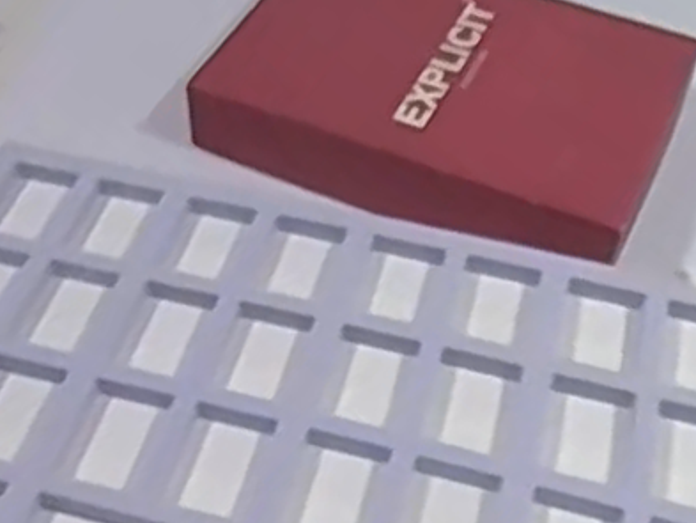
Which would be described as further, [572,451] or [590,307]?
[590,307]

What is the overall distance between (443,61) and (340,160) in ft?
0.370

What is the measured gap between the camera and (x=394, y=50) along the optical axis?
797 millimetres

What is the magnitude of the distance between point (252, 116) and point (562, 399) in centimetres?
31.1

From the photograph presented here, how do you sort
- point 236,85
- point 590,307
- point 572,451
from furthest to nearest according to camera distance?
point 236,85 → point 590,307 → point 572,451

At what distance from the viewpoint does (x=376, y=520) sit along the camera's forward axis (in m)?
0.496

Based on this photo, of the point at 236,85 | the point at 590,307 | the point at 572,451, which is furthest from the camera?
the point at 236,85

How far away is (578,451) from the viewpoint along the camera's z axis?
1.736ft

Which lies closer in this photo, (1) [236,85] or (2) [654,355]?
(2) [654,355]

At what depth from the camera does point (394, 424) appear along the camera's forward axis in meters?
0.532

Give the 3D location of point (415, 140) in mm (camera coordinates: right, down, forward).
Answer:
(44, -79, 753)

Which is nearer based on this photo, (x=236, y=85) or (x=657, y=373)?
(x=657, y=373)

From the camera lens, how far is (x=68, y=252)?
0.603 m

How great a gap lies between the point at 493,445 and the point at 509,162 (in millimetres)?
269

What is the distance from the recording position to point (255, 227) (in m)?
0.619

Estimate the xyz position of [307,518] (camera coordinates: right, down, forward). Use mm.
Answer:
(-18, 112, 493)

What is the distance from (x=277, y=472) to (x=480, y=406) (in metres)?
0.105

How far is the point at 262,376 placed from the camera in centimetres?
54.8

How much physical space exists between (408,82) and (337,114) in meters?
0.062

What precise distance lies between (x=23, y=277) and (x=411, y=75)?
32.4cm

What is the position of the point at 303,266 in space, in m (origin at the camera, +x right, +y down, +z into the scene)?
(-0.024, 0.003, 0.603)

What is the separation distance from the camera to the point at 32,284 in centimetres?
58.1

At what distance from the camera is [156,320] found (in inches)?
22.56
